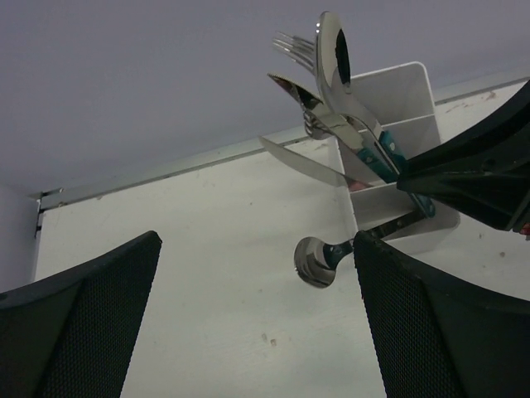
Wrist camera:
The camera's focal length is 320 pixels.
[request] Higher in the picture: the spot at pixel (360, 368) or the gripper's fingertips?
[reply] The gripper's fingertips are higher in the picture.
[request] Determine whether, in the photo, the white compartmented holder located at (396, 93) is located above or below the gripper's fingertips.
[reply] The white compartmented holder located at (396, 93) appears above the gripper's fingertips in the photo.
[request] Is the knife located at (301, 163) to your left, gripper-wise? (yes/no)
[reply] No.
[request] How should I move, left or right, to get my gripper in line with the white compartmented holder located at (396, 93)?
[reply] Pretty sure it's right.
